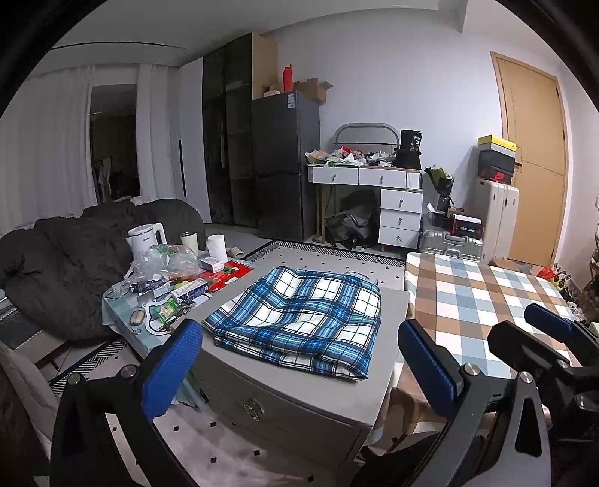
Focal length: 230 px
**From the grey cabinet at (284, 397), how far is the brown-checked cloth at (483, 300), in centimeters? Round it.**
Approx. 56 centimeters

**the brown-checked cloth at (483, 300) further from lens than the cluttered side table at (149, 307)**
No

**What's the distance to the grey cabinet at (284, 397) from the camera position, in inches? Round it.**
Approx. 11 inches

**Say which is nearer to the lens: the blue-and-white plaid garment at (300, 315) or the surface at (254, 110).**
The blue-and-white plaid garment at (300, 315)

